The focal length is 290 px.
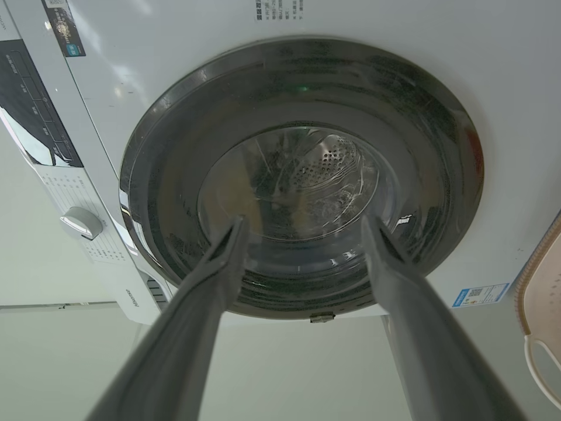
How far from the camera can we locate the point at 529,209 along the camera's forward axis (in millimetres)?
455

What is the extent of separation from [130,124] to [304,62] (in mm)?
224

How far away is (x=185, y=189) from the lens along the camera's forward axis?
38.1 cm

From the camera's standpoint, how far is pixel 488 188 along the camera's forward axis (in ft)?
1.395

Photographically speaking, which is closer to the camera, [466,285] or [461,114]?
[461,114]

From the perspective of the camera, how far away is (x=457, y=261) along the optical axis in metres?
0.518

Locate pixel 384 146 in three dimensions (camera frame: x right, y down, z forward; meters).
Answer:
(0.130, -0.081, 0.353)

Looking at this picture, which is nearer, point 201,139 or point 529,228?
point 201,139

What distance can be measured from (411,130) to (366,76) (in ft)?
0.291

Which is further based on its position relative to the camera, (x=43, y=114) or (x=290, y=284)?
(x=290, y=284)

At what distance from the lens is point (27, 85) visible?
340 mm

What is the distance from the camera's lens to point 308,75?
0.281 m

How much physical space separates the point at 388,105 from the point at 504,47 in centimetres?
16.5

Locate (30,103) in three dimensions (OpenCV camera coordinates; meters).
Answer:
(-0.301, -0.128, 0.353)

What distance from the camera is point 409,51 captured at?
1.012 feet

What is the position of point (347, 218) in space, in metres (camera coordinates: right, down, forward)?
(0.117, 0.014, 0.495)

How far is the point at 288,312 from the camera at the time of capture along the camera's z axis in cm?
54.3

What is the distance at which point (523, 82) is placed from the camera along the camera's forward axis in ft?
1.090

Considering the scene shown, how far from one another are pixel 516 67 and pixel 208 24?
0.364 m

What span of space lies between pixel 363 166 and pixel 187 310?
37.5 cm

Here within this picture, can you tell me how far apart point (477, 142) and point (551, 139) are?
0.146 meters
